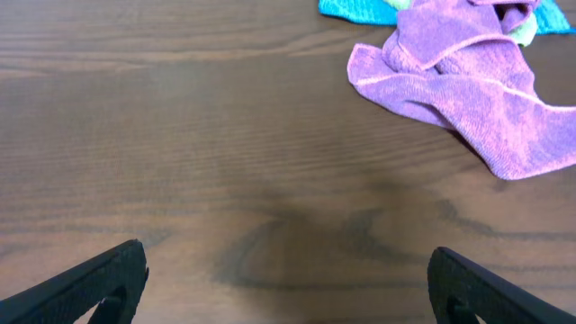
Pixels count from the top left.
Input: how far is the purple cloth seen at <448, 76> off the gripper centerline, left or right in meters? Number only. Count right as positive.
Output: +0.135
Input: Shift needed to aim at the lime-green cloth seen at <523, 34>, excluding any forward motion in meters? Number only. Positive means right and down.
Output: (+0.259, -0.065)
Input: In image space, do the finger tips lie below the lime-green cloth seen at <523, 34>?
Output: yes
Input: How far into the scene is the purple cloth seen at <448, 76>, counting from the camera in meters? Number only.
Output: 0.242
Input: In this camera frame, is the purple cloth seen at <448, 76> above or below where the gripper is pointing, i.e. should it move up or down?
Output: up
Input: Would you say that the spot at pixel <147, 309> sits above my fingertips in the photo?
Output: no
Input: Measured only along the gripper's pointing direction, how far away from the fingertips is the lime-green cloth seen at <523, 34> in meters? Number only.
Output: 0.276
